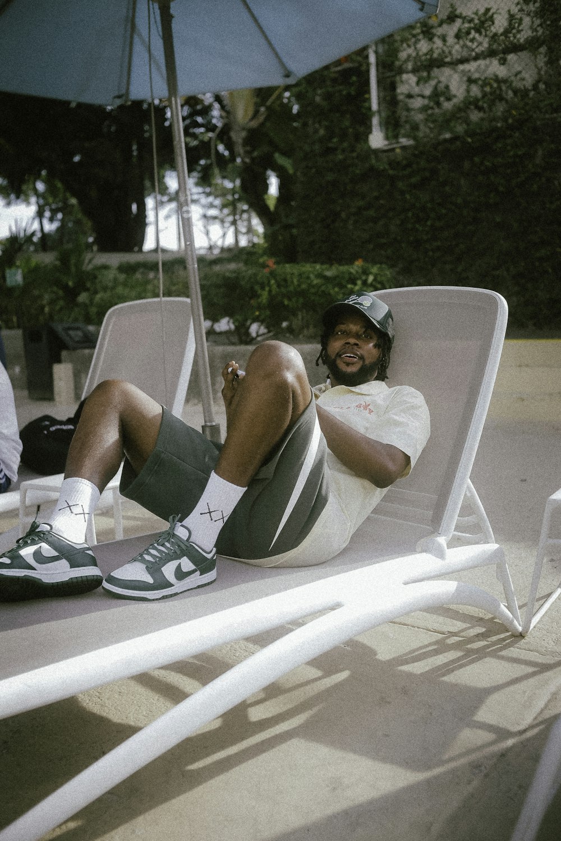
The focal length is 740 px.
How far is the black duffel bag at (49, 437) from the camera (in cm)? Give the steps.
Opposite edges: (84, 398), (61, 473)
True span ≈ 34.3 cm
Apparent span = √((84 - 61)² + (473 - 398)²) = 78 px
Distance from the camera = focal length × true span / apparent span = 740 × 34.3 / 78 = 325.4 cm
